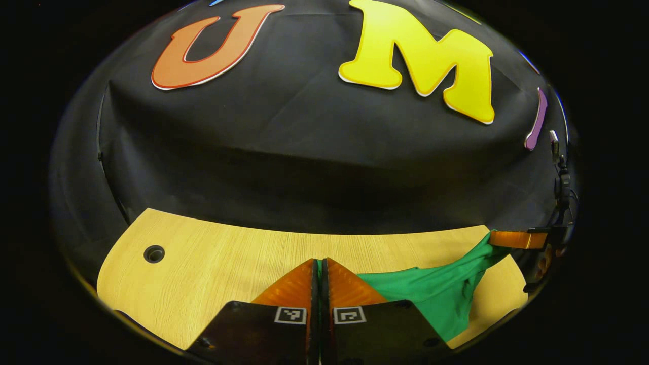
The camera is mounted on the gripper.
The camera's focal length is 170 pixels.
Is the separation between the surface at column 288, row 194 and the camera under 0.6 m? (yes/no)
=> Yes
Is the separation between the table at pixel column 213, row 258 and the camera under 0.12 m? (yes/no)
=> No
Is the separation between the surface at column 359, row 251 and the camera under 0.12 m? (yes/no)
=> No
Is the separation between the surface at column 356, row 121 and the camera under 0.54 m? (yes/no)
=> Yes
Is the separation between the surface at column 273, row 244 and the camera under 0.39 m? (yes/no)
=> Yes
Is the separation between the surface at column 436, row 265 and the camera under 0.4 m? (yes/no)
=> Yes
